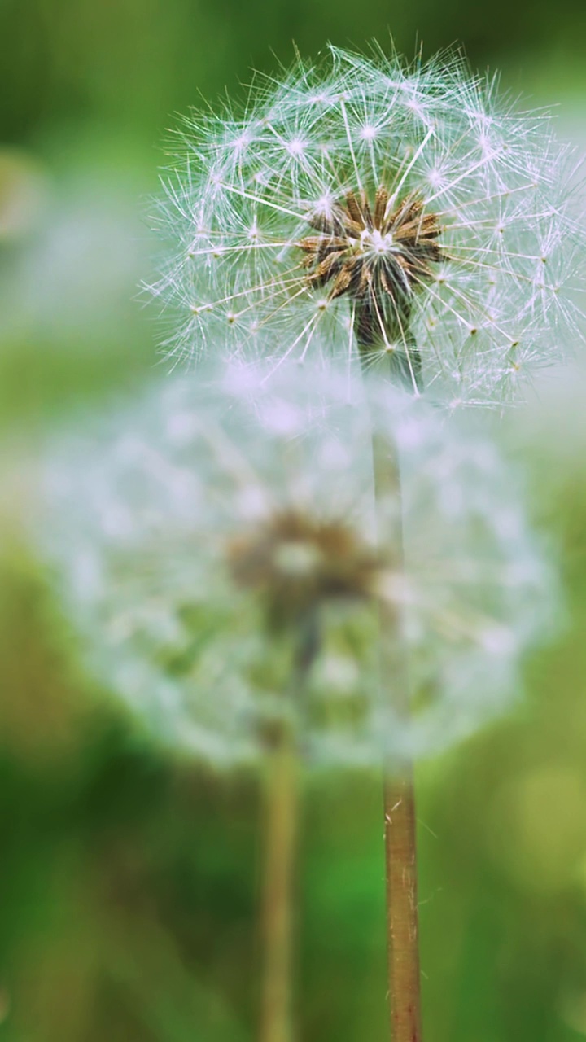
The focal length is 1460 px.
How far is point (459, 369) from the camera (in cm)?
10.6
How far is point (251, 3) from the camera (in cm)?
14.6
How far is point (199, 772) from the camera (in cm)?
13.6
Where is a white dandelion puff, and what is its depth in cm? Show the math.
Position in the image: (292, 564)
Edges: (50, 514), (551, 618)
Size in pixels = √((551 − 50)² + (618 − 514)²) = 512 px
True size ≈ 4.4 cm
Distance = focal length × true size ÷ size in pixels = 1460 × 4.4 ÷ 512 = 12.5 cm
